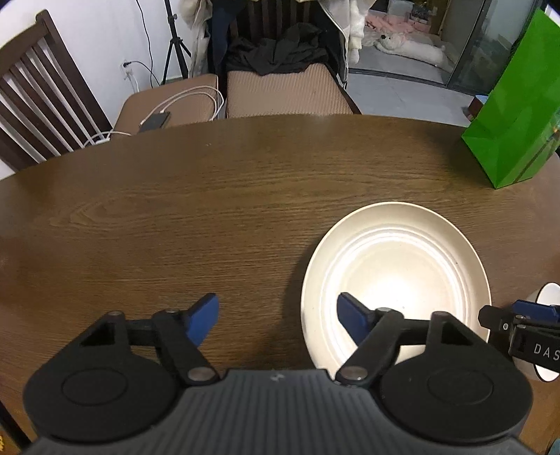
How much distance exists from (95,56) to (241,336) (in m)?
1.147

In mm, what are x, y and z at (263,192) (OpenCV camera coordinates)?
(-17, -43, 270)

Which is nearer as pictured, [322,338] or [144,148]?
[322,338]

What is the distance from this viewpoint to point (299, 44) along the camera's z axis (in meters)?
0.758

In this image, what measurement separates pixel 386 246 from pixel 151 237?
0.235 m

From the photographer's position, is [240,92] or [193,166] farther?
[240,92]

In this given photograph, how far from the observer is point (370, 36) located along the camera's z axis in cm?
186.9

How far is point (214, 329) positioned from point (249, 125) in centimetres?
24.4

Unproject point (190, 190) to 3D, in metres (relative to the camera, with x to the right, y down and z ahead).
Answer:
(-0.097, -0.048, 0.270)

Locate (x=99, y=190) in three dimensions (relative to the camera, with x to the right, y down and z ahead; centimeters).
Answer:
(-22.8, -5.5, 27.0)

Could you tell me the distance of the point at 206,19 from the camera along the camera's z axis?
64.2 cm

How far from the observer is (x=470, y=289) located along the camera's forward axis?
0.215 metres

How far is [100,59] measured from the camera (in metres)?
0.695

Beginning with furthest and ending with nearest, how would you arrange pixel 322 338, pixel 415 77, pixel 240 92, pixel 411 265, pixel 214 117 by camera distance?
1. pixel 415 77
2. pixel 240 92
3. pixel 214 117
4. pixel 411 265
5. pixel 322 338

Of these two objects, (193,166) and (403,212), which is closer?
(403,212)

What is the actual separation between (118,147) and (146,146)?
4.9 cm

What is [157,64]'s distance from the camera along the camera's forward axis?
3.483ft

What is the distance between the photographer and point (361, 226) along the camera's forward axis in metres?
0.235

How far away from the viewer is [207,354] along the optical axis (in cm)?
20.3

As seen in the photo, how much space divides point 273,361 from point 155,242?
0.527 ft

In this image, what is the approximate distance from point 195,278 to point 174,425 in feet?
0.653

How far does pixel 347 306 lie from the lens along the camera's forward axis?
4.89 inches

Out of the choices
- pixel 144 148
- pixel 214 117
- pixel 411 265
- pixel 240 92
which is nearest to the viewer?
pixel 411 265
